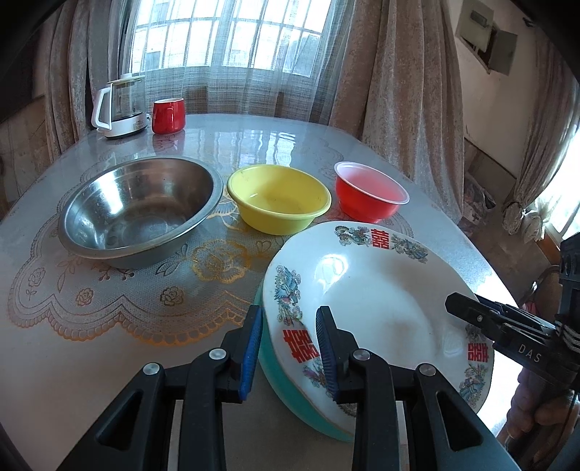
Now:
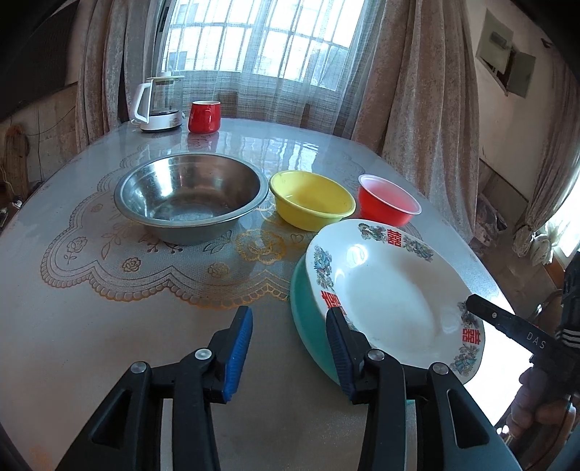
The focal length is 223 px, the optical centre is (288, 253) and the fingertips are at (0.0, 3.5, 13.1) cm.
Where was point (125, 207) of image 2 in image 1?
[68, 238]
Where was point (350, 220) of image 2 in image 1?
[323, 225]
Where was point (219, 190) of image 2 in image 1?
[172, 197]
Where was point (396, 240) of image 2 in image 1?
[382, 241]
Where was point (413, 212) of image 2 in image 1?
[400, 202]
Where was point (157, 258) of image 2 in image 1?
[108, 287]
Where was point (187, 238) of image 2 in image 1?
[133, 263]
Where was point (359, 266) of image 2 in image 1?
[338, 279]
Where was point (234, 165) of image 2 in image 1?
[185, 167]
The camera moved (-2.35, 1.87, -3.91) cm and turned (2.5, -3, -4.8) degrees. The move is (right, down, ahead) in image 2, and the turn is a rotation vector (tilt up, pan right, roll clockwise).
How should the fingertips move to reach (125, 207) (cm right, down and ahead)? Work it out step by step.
Match in image 1: (68, 238)
Lens distortion: too large to triangulate
Depth by eye ≈ 16.2 cm
Right of the camera ≈ -14.9 cm
Down from the camera ≈ -4.2 cm
From the fingertips = (right, down, depth) − fingertips = (-14.9, -4.2, 16.2) − (0.0, 3.5, 13.1) = (-14.9, -7.7, 3.1) cm
Between the fingers? no
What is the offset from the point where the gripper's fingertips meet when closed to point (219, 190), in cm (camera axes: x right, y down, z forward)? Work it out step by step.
Match in image 1: (172, 197)
Lens distortion: too large to triangulate
Depth by eye ≈ 28.1 cm
Right of the camera ≈ -9.2 cm
Down from the camera ≈ -8.4 cm
From the fingertips = (right, down, depth) − fingertips = (-9.2, -8.4, 28.1) − (0.0, 3.5, 13.1) = (-9.2, -11.9, 15.0) cm
Between the fingers? no
